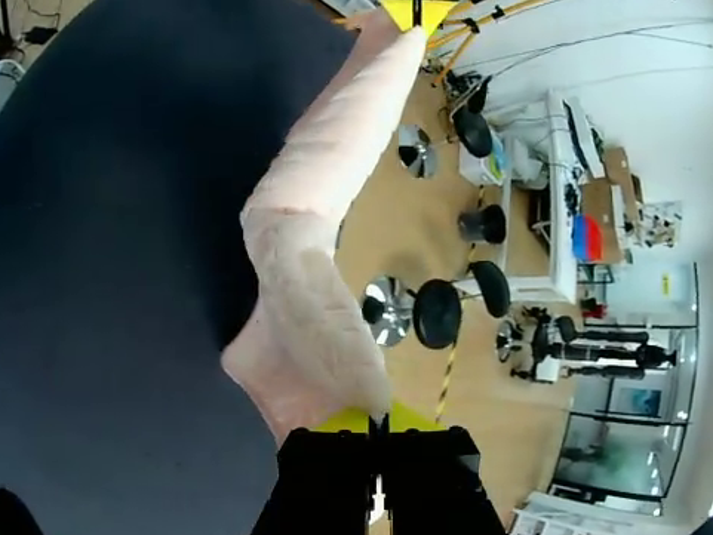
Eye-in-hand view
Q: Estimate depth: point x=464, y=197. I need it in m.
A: 1.88m
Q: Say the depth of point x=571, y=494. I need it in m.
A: 2.35m
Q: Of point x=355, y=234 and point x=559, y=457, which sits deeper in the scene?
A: point x=559, y=457
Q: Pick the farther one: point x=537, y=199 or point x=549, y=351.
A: point x=537, y=199
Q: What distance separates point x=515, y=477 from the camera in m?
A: 2.18m
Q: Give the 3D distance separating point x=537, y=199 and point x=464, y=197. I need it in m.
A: 0.99m
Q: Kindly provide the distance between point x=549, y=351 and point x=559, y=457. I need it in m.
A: 2.29m
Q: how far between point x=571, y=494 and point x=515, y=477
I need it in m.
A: 1.35m
